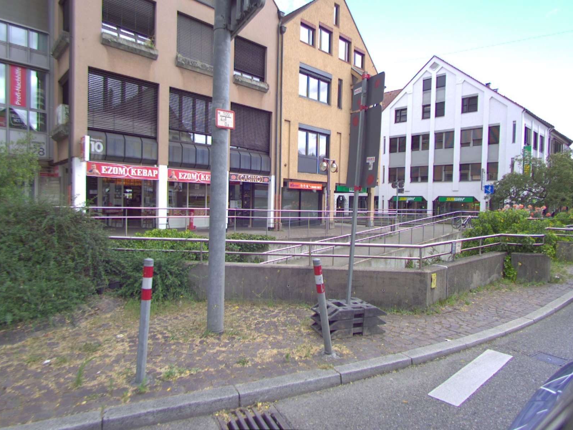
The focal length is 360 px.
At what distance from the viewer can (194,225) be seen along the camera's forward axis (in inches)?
737

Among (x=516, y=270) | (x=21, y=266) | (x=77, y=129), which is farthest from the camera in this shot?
(x=77, y=129)

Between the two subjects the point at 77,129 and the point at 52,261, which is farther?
the point at 77,129

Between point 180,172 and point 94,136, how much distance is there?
3795mm

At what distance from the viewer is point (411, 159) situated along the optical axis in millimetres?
40131

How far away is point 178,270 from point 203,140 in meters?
7.29

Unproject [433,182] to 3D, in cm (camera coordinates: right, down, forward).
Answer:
(1545, -334, 3857)

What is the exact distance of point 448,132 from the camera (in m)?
37.6

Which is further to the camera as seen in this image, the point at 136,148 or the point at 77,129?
the point at 136,148

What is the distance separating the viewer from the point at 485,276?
692 cm

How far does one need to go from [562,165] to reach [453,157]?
40.9 ft

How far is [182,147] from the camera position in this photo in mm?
15932

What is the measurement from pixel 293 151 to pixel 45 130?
12.5 meters

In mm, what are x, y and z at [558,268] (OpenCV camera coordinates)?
(6783, 1279, 9338)

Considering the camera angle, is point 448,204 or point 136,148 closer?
point 136,148

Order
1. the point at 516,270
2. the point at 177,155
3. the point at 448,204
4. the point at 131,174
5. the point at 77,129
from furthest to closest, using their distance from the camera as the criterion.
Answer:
the point at 448,204
the point at 177,155
the point at 131,174
the point at 77,129
the point at 516,270

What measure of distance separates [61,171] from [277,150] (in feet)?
34.8

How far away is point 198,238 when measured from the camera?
1390cm

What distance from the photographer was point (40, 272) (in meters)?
4.23

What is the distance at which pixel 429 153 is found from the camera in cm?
3895

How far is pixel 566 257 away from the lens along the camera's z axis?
10652mm

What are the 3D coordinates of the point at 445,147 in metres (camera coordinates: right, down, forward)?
(16.44, -6.72, 37.86)

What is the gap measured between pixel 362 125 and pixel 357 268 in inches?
461
